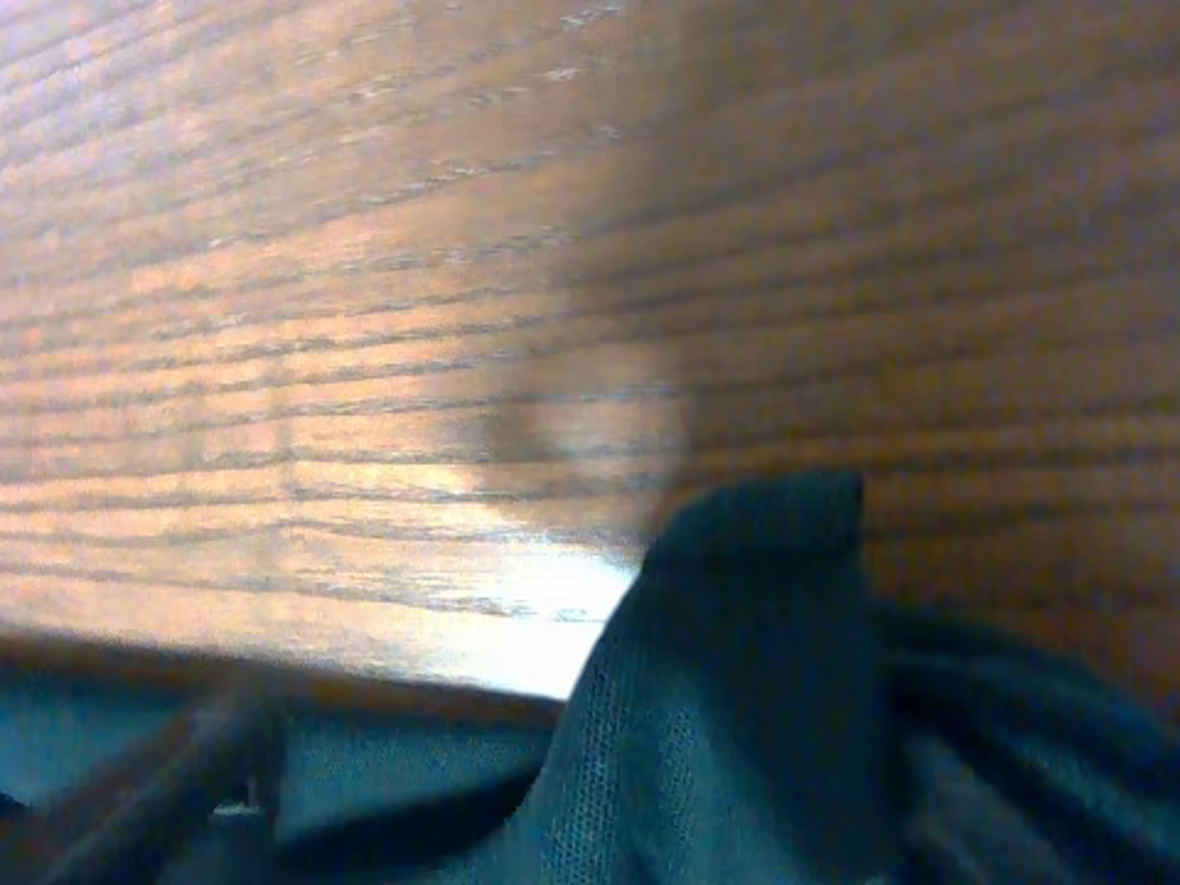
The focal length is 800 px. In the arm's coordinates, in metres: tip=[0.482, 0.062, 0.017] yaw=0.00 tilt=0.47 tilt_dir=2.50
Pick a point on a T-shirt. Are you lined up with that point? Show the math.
T-shirt: at (753, 664)
Spot straight below the gripper: (577, 723)
Offset right in the image ≈ 0.021 m
Offset up in the image ≈ 0.011 m
Image right, in the arm's axes = (cos(yaw), sin(yaw)) = (cos(0.00), sin(0.00)) = (1.000, 0.000)
Image up, in the arm's axes = (-sin(yaw), cos(yaw)) = (0.000, 1.000)
Move = offset right × image right + offset up × image up = 0.021 × (1.000, 0.000) + 0.011 × (0.000, 1.000) = (0.021, 0.011) m
Target = tip + move = (0.482, 0.062) + (0.021, 0.011) = (0.503, 0.073) m
Length of the move = √(0.021² + 0.011²) = 0.024 m
Lined up (within 0.02 m)? 0.024 ≥ 0.02, so no
